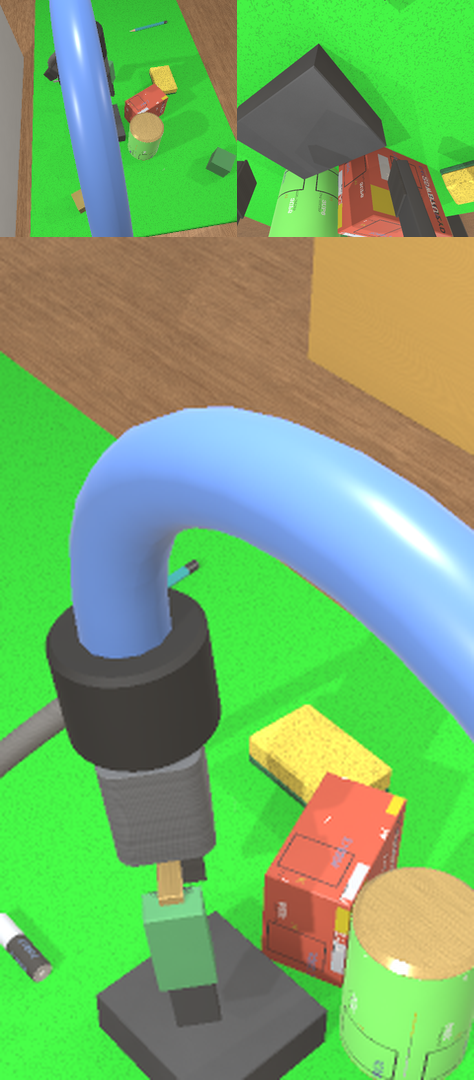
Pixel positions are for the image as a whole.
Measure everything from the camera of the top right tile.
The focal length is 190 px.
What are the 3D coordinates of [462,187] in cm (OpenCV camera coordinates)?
(12.2, 8.0, 23.3)

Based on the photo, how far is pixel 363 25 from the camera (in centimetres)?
12.7

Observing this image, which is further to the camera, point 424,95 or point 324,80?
point 424,95

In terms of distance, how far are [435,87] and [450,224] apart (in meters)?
2.811

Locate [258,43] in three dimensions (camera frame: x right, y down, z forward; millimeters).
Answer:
(-68, -52, 130)

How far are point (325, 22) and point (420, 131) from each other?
0.449 ft

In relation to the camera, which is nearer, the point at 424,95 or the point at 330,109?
the point at 330,109

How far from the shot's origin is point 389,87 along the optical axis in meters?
0.162

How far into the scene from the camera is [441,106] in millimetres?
179

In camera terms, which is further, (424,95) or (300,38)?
(424,95)

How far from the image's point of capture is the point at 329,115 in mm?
136

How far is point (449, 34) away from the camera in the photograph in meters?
0.135

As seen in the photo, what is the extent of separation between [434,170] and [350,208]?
0.430 ft

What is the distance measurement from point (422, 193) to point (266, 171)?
187 millimetres

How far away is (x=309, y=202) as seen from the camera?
0.188m

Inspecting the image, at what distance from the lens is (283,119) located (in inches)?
5.34

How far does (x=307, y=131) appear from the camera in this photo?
146 millimetres

